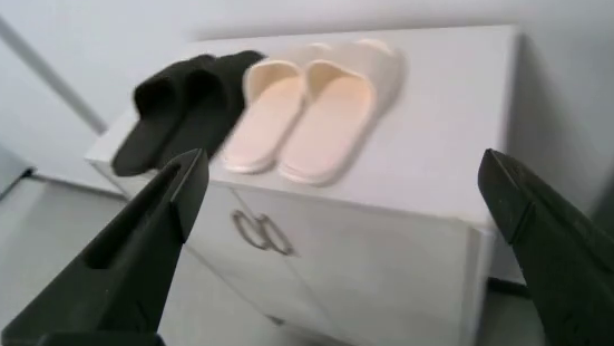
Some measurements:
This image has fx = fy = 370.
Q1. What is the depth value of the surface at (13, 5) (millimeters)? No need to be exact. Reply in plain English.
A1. Estimated at 902 millimetres.

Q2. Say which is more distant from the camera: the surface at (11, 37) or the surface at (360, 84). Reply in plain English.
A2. It would be the surface at (11, 37).

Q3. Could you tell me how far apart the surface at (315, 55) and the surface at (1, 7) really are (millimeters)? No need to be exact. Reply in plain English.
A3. About 942 millimetres, straight-line.

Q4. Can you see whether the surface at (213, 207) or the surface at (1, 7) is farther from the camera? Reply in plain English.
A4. The surface at (1, 7) is the farther one.

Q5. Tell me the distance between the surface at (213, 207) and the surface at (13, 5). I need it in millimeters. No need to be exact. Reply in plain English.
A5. The distance is about 812 millimetres.

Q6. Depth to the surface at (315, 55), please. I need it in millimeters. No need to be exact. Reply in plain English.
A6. The camera is 464 millimetres from the surface at (315, 55).

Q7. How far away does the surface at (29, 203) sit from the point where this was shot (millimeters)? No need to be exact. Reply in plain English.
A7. Maybe 1689 millimetres.

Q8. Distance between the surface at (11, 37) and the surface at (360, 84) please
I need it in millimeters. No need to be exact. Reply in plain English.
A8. It's about 1084 millimetres.

